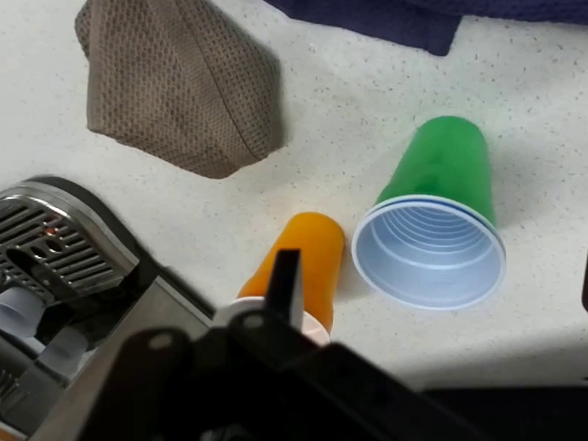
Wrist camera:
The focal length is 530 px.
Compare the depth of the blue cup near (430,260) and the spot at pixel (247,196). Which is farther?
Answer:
spot at pixel (247,196)
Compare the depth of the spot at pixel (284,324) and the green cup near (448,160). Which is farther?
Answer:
green cup near (448,160)
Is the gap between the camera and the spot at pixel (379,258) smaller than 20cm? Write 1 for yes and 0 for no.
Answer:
0
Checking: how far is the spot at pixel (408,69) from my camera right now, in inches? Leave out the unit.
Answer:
14.6
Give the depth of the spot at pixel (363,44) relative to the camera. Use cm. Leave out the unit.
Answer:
36.8
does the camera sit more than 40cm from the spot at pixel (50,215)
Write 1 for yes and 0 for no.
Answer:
1
